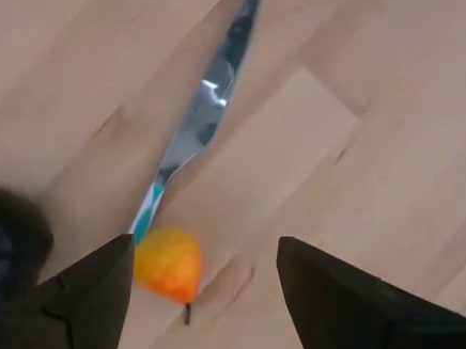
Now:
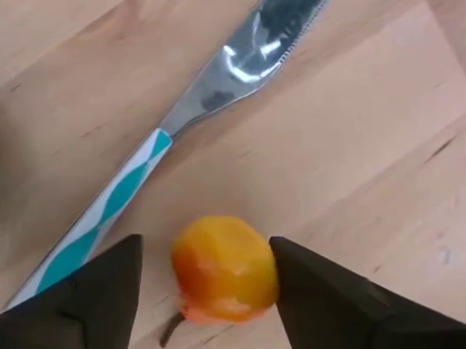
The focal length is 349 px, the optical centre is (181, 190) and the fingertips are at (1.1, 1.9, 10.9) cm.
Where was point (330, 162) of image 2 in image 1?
[270, 177]
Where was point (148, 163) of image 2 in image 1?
[152, 206]
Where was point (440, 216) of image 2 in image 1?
[354, 199]
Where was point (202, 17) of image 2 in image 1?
[163, 108]
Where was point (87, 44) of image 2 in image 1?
[97, 141]
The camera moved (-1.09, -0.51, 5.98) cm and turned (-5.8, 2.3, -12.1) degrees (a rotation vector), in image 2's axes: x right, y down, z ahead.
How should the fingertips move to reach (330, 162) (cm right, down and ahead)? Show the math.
Match in image 1: (270, 177)
Lens distortion: small
Without the rotation = (270, 177) rotated by (5.8, -2.3, 12.1) degrees = (260, 159)
Shift in x = 260 − 330 = -70 px
Pixels from centre = 260 − 181 = 79 px
Depth = (focal length × move right − pixels from centre × move ahead) ÷ shift = (349 × (-1.09) − 79 × 5.98) ÷ (-70) = (-380.41 − 472.42) ÷ (-70) = -852.83 ÷ (-70) = 12.2 cm
Right of the camera = (x − centre x) × depth ÷ focal length = (330 − 181) × 12.2 ÷ 349 = 5.2 cm
Down from the camera = (y − centre y) × depth ÷ focal length = (162 − 190) × 12.2 ÷ 349 = -1.0 cm
From the fingertips = (right, down, depth) − fingertips = (5.2, -1.0, 12.2) − (1.1, 1.9, 10.9) = (4.1, -2.9, 1.3) cm
Would closing now pinch that exact spot? no
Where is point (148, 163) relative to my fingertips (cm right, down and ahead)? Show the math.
Match in image 1: (152, 206)
Lens distortion: small, but the parallax is too slight for a reliable depth
Depth by eye ≈ 10.4 cm
Right of the camera = (x − centre x) × depth ÷ focal length = (148 − 181) × 10.4 ÷ 349 = -1.0 cm
Down from the camera = (y − centre y) × depth ÷ focal length = (163 − 190) × 10.4 ÷ 349 = -0.8 cm
From the fingertips = (right, down, depth) − fingertips = (-1.0, -0.8, 10.4) − (1.1, 1.9, 10.9) = (-2.1, -2.7, -0.5) cm
Would closing now pinch that exact spot? no
